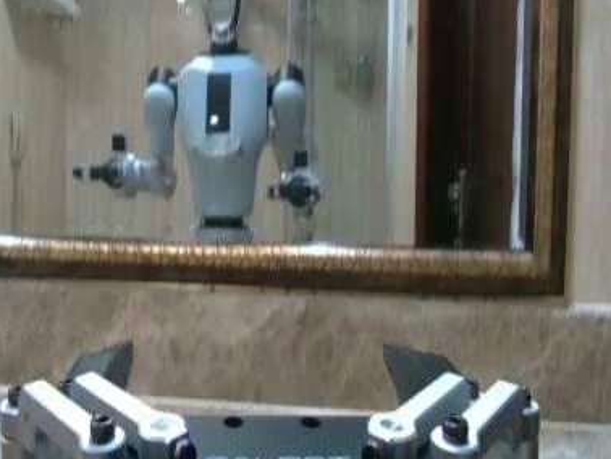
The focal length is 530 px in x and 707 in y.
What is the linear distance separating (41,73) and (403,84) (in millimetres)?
1737

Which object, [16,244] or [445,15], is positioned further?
[445,15]

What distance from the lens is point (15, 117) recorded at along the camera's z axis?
2.230 metres

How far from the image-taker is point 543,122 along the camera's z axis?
76.0 centimetres

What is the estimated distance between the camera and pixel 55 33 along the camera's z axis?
2600 mm

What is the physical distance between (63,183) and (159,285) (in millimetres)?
1964

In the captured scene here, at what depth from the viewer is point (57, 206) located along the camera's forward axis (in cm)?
262.8

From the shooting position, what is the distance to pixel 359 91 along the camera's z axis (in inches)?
79.74

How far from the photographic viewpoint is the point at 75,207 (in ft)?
8.455

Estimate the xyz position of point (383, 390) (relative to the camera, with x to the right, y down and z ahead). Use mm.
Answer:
(105, 169, 778)

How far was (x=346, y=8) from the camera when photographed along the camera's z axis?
7.963 feet

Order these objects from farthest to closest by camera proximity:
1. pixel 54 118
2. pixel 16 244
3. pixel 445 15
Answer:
pixel 54 118 > pixel 445 15 > pixel 16 244

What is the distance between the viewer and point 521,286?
0.772 metres

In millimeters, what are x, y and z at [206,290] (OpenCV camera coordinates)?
(-147, 66, 760)

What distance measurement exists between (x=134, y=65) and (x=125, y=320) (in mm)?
2232

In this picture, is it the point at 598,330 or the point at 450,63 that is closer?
the point at 598,330

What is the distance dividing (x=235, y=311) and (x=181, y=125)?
86.2 cm

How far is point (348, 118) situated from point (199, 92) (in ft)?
2.307

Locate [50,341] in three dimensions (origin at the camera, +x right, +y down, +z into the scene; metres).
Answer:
(-0.385, 0.128, 0.758)

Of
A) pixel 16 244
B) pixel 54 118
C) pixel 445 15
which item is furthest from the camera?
pixel 54 118

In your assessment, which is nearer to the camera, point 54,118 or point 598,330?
point 598,330

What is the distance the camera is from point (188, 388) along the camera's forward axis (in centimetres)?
77.1

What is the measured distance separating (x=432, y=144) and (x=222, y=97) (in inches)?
27.52
